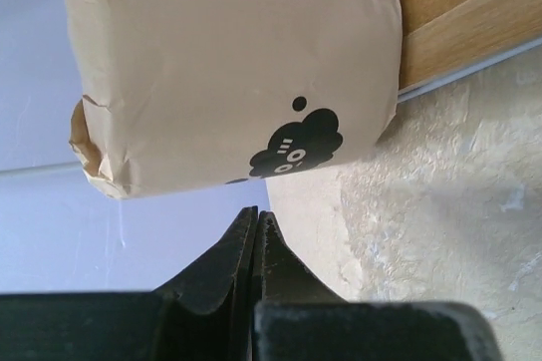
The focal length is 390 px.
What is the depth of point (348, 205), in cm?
23.4
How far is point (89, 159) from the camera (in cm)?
12.4
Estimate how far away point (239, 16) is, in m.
0.121
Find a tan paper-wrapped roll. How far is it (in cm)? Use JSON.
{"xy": [237, 48], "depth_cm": 12.2}
